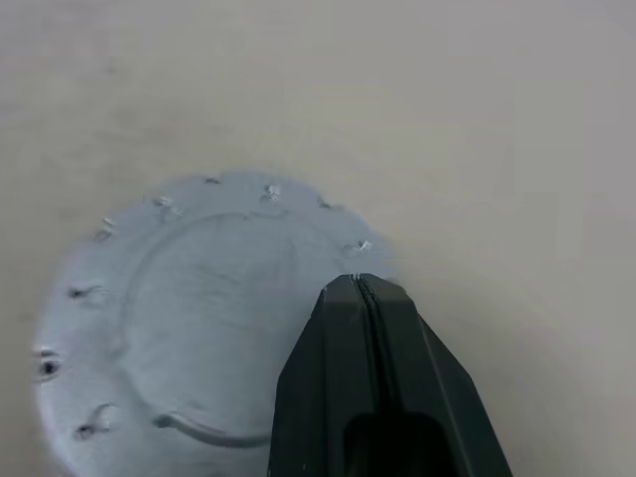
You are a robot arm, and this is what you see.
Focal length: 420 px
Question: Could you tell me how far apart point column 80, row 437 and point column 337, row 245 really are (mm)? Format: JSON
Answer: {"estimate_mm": 73}

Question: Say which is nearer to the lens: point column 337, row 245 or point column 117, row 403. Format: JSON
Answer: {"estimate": "point column 117, row 403"}

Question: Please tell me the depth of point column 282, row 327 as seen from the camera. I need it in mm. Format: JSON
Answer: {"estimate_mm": 99}

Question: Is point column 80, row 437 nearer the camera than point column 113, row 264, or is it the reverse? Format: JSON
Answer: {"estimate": "point column 80, row 437"}

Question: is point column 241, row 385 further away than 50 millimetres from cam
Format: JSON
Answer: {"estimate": true}

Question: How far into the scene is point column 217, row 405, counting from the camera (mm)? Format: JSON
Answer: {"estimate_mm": 87}

